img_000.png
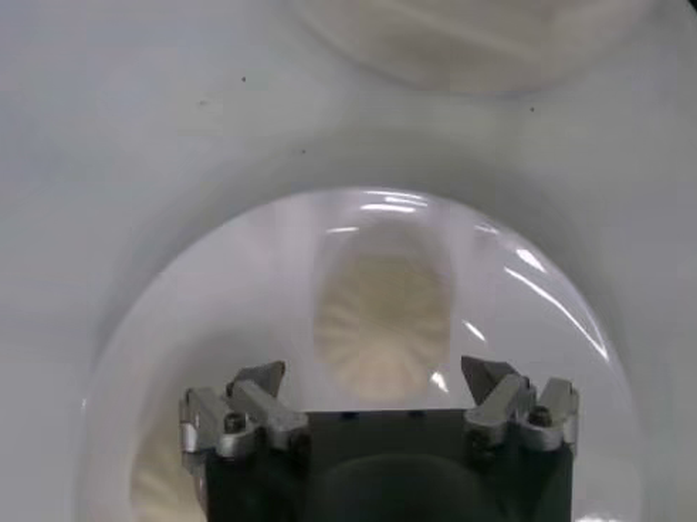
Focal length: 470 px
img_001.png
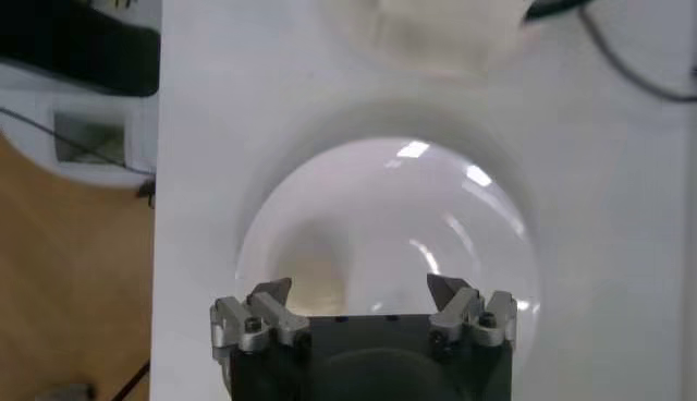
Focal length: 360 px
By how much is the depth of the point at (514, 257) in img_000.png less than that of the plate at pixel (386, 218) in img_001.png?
4.3 in.
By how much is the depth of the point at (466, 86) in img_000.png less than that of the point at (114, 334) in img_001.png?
32.0 in.
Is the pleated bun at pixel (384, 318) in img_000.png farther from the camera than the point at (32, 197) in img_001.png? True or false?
False.
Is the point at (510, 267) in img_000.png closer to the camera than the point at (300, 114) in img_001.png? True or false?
True.
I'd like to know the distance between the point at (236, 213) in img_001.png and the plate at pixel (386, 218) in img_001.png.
6.4 in.
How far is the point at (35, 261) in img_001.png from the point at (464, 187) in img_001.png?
52.5 in.
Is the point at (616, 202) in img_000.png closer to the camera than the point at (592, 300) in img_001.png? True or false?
True.
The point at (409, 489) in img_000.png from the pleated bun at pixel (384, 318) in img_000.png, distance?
5.3 in.
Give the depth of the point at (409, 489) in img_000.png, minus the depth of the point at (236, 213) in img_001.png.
-10.3 in.
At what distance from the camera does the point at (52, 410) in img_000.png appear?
10.8 in.
